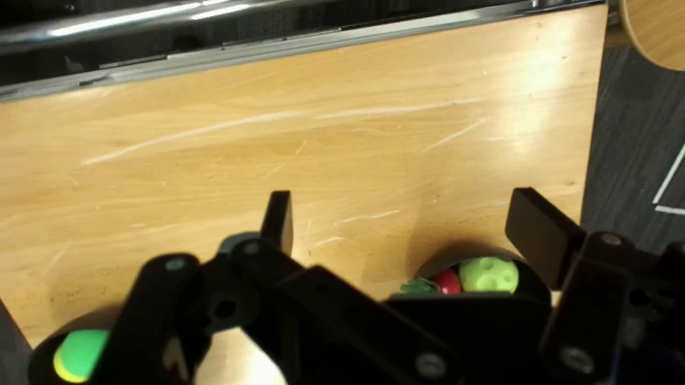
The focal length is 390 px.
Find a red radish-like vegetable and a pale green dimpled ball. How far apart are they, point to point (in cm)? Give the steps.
Red radish-like vegetable: at (446, 278), depth ~ 45.1 cm
Pale green dimpled ball: at (488, 274), depth ~ 43.4 cm
Gap across the image ~ 4.4 cm
Depth gap = 45.1 - 43.4 = 1.7 cm
Straight-line distance = sqrt(gap across the image**2 + depth gap**2) = sqrt(4.4**2 + 1.7**2) = 4.7 cm
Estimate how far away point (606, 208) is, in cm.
150.3
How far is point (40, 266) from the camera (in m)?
0.468
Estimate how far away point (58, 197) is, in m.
0.432
